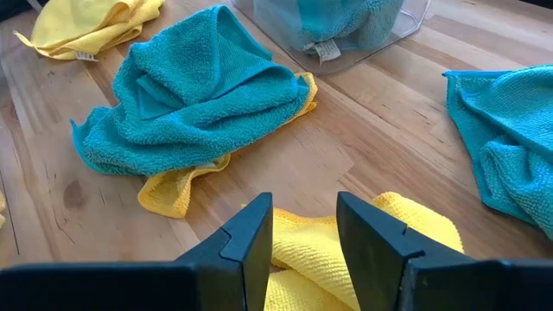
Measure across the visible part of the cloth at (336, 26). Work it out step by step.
Actual size ≈ 15.5 cm
Edge pixels: (260, 26), (392, 26)
Size in pixels = 392 - 260 = 132 px
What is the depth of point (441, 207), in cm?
19.6
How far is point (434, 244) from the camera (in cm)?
6.6
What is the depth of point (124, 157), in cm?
21.5
